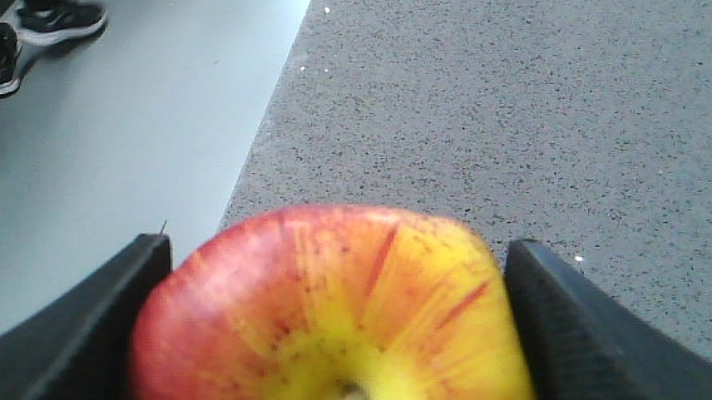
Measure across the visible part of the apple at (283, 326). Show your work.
Physical span ≈ 5.8 cm
Opposite edges: (136, 326), (514, 326)
Apparent span = 514 − 136 = 378 px
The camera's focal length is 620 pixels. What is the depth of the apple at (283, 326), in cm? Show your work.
Depth = focal length × physical span ÷ apparent span = 620 × 5.8 ÷ 378 = 9.5 cm
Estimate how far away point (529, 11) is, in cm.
63.4
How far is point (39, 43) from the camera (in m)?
1.85
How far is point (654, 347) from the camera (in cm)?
7.8
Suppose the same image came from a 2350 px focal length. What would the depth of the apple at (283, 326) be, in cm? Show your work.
Depth = focal length × physical span ÷ apparent span = 2350 × 5.8 ÷ 378 = 36.1 cm
